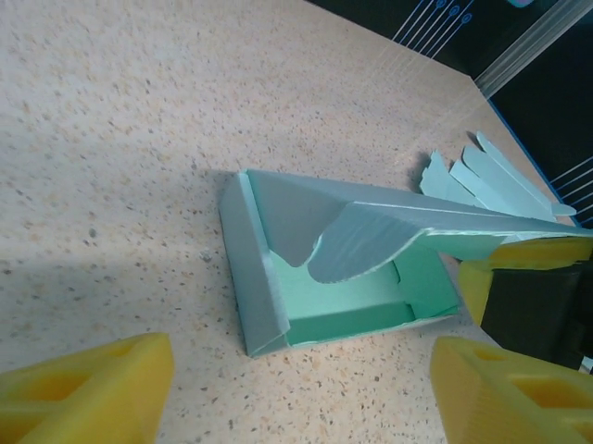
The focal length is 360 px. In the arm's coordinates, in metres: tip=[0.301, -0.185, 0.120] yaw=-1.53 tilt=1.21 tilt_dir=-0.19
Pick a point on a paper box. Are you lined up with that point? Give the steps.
Paper box: at (334, 259)
Spot straight below the gripper: (180, 421)
Error right in the picture ~ 0.019 m
Error up in the picture ~ 0.039 m
Picture right, in the arm's axes = (cos(yaw), sin(yaw)) = (cos(-1.53), sin(-1.53)) = (0.041, -0.999)
Picture up, in the arm's axes = (-sin(yaw), cos(yaw)) = (0.999, 0.041)
Move = error right * picture right + error up * picture up = 0.019 * (0.041, -0.999) + 0.039 * (0.999, 0.041) = (0.040, -0.017) m
Target = tip + move = (0.301, -0.185) + (0.040, -0.017) = (0.341, -0.202) m
Distance to move = sqrt(0.040**2 + (-0.017)**2) = 0.043 m
Lined up (within 0.02 m)? 0.043 >= 0.02, so no
